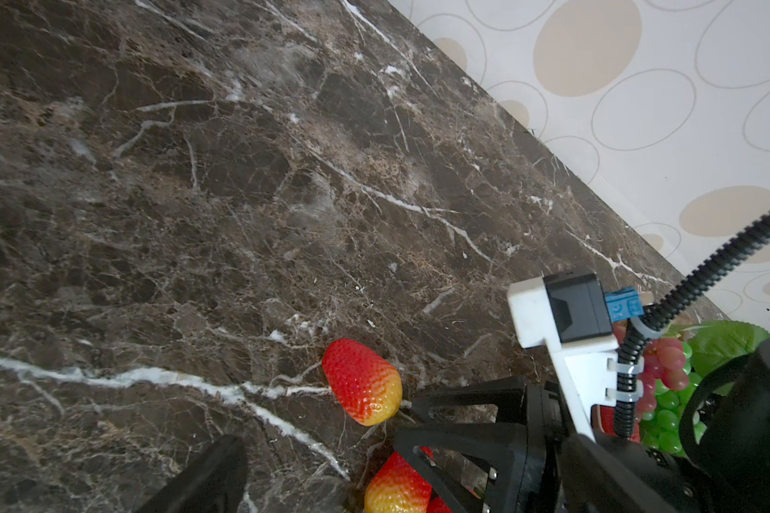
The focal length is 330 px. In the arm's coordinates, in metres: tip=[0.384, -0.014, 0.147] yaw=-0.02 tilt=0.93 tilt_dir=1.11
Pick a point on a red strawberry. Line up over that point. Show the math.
Red strawberry: pixel (363, 377)
Spot straight below the gripper: (290, 423)
Gap right in the image ≈ 0.036 m
Gap up in the image ≈ 0.026 m
Image right, in the arm's axes = (cos(yaw), sin(yaw)) = (cos(-0.02), sin(-0.02)) = (1.000, -0.020)
Image up, in the arm's axes = (-sin(yaw), cos(yaw)) = (0.020, 1.000)
Move = gap right × image right + gap up × image up = 0.036 × (1.000, -0.020) + 0.026 × (0.020, 1.000) = (0.037, 0.025) m
Target = tip + move = (0.384, -0.014) + (0.037, 0.025) = (0.421, 0.011) m
Length of the move = √(0.037² + 0.025²) = 0.045 m
Already lined up (within 0.02 m)? 0.045 ≥ 0.02, so no
